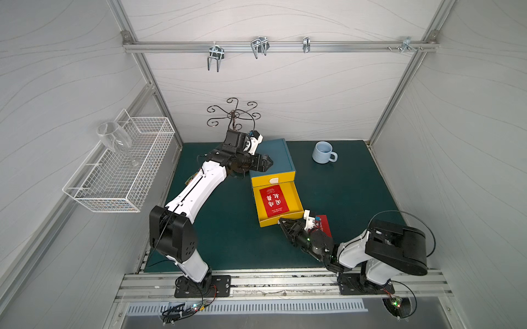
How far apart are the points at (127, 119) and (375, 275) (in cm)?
101.0
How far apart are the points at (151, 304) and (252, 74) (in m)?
1.00
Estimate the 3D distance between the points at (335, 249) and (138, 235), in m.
0.80
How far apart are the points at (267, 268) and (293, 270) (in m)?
0.11
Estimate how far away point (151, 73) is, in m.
0.91
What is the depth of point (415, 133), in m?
0.91
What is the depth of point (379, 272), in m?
0.58
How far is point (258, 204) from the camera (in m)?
0.89
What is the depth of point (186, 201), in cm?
47.7
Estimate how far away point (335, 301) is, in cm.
72.6
